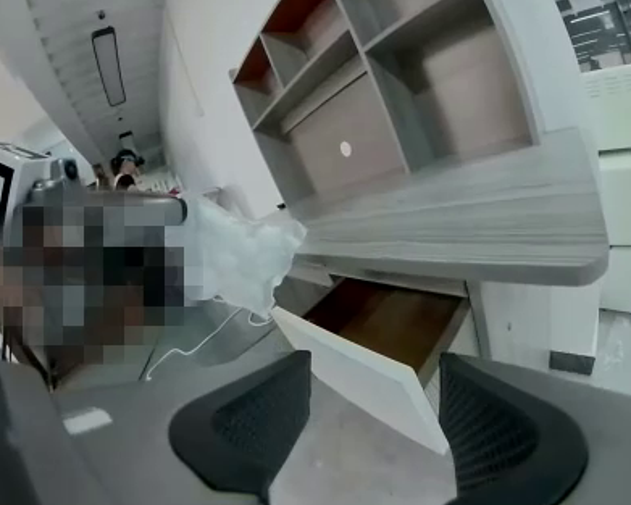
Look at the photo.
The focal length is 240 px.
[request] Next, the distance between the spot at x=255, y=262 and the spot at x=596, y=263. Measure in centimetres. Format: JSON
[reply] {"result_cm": 21.4}
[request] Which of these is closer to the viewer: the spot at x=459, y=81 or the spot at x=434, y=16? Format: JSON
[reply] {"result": "spot at x=434, y=16"}
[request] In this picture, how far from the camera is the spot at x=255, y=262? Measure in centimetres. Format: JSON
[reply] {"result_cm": 20.1}
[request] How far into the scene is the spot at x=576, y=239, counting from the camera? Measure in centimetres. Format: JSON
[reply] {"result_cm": 7.2}
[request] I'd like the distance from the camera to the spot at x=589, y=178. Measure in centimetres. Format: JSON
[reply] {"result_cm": 10.2}
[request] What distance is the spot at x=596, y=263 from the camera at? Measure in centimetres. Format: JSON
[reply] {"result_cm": 5.7}
